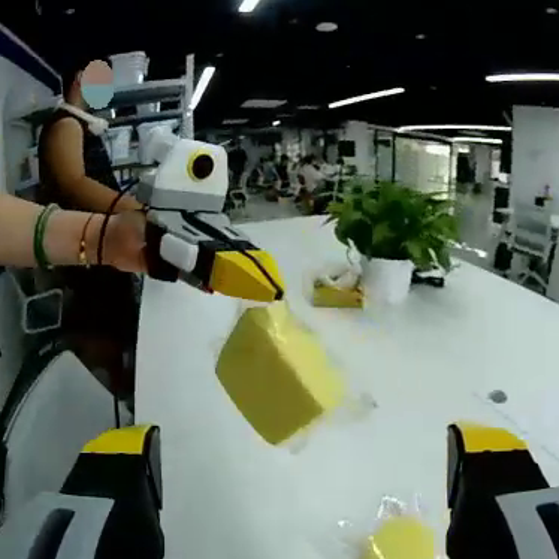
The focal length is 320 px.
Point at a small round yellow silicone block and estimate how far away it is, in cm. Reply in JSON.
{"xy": [399, 550], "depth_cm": 23.1}
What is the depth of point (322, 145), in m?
5.62
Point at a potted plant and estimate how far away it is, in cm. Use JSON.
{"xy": [399, 227], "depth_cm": 73.8}
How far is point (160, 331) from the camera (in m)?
0.72
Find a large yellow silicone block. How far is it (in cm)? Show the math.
Location: (277, 374)
Endpoints: (239, 320), (311, 422)
Size in pixels = sqrt((311 - 239)**2 + (422 - 320)**2) = 125 px
Actual size ~ 8.5 cm
Distance = focal length * actual size / size in pixels = 320 * 8.5 / 125 = 21.8 cm
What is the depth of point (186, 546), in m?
0.26
